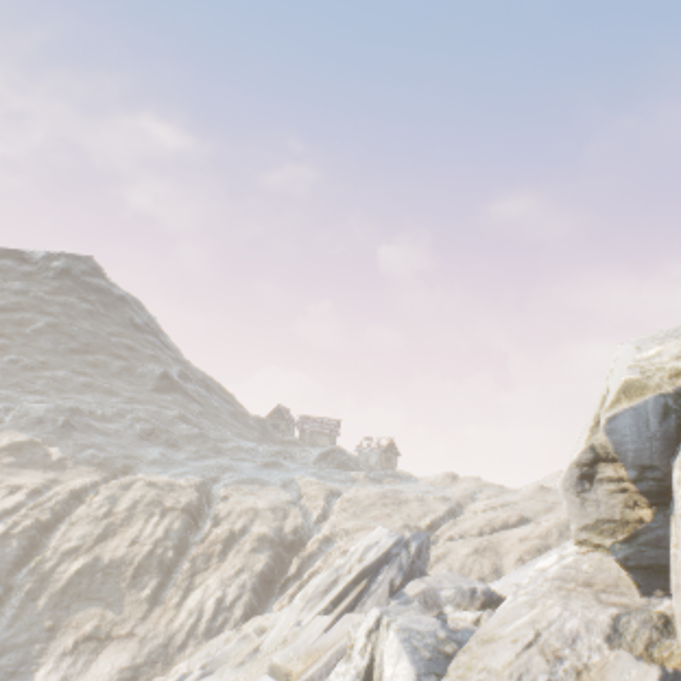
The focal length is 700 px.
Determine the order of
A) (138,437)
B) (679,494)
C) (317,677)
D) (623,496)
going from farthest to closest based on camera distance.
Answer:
(138,437) → (317,677) → (623,496) → (679,494)

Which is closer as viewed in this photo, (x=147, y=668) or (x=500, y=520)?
(x=147, y=668)

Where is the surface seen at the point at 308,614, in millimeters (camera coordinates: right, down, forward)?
(-1612, 12892, 34562)

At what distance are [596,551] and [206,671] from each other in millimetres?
19814

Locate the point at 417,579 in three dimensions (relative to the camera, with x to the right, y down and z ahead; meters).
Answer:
(3.35, 10.51, 32.42)

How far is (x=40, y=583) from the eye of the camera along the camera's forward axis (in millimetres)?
42621

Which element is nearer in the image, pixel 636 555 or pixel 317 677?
pixel 636 555

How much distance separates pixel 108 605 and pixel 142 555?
4.94m

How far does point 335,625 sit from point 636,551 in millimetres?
14134

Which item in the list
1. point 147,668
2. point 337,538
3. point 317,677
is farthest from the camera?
point 337,538

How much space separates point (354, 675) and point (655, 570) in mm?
11129

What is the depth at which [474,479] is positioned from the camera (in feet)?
250

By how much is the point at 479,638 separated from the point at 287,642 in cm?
1051

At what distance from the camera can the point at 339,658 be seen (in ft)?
97.6

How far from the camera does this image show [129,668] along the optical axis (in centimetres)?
3719

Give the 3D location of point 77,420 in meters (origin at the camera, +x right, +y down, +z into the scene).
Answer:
(-27.36, 8.04, 72.22)

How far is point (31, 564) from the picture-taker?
145 feet

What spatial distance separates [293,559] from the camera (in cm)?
4760

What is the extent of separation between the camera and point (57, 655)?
37685mm

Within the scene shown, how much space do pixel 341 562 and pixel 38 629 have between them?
1742 centimetres

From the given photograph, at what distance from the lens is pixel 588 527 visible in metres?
27.5

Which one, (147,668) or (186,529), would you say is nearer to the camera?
(147,668)

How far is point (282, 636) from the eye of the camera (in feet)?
114
